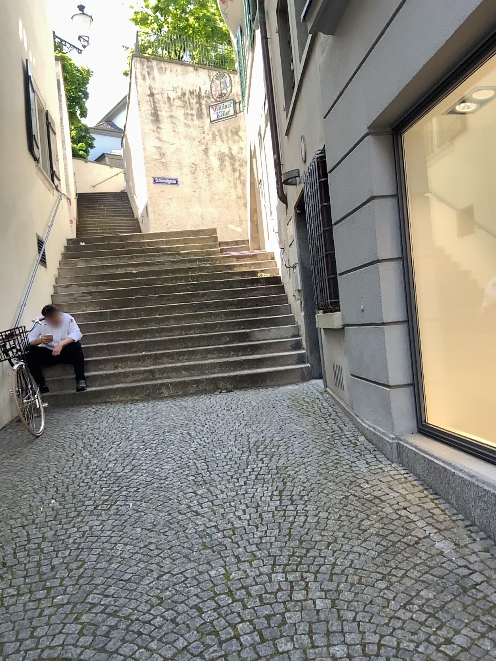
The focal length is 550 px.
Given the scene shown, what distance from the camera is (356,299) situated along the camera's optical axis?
395 centimetres

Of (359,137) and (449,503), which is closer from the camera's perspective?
(449,503)

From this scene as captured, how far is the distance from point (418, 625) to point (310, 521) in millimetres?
917

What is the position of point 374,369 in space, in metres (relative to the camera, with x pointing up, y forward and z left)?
(-0.28, 3.80, -0.86)

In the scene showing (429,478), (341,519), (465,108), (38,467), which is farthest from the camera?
(38,467)

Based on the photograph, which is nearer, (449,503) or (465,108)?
(449,503)

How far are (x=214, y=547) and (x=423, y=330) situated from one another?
1904 millimetres

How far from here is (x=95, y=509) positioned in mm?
3230

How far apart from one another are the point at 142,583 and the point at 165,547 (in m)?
0.32

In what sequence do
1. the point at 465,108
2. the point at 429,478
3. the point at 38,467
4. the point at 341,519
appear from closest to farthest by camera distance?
the point at 341,519, the point at 429,478, the point at 465,108, the point at 38,467

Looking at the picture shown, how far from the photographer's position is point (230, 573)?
2369 mm

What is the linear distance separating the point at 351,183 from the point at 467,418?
1764mm

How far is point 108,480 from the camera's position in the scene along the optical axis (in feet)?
12.1

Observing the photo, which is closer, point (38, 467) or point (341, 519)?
point (341, 519)

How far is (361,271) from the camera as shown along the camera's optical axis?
382 centimetres

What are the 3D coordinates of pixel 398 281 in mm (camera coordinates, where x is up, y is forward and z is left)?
(299, 3506, -945)

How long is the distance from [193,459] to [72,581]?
1.61 metres

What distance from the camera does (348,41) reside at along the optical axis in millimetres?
3664

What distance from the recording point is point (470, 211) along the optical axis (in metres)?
3.58

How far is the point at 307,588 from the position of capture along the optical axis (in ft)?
7.23

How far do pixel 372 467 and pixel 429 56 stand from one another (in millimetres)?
2308

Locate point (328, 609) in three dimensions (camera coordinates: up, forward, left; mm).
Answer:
(-1046, 2057, -295)

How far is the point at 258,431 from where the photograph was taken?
459cm
